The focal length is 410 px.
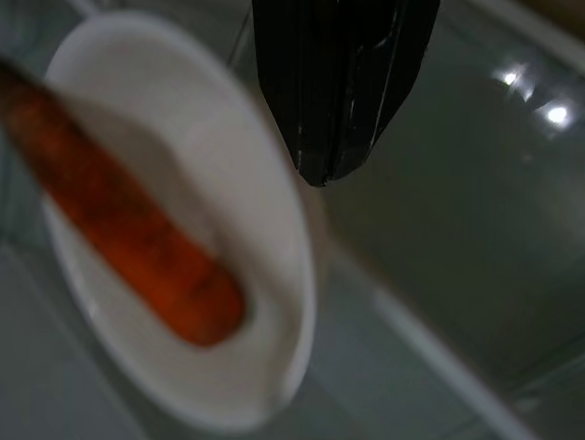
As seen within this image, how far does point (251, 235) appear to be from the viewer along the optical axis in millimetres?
176

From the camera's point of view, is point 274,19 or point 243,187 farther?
point 243,187

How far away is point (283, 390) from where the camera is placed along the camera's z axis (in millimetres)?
144

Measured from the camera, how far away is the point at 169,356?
0.191m

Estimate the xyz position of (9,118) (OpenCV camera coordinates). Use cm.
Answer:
(-11.3, -4.0, 16.0)

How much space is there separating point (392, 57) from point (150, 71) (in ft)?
0.399

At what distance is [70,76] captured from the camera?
16.5 centimetres

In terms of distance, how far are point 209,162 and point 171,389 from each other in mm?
104

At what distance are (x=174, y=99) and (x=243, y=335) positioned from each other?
0.108m

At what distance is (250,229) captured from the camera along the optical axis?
0.575 feet

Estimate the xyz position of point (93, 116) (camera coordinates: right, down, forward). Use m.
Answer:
(-0.087, -0.045, 0.176)

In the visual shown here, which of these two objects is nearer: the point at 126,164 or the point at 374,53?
the point at 374,53

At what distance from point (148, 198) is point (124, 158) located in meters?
0.023

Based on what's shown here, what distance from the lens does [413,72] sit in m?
0.072

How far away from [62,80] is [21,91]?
16 mm

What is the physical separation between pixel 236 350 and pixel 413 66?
0.489 ft

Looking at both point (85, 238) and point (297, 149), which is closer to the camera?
point (297, 149)

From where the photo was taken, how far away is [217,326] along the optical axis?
0.177 meters

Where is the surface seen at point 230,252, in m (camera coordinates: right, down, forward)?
(-0.028, 0.015, 0.184)

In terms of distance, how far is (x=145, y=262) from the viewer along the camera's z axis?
0.170 m

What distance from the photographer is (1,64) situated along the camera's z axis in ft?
0.529
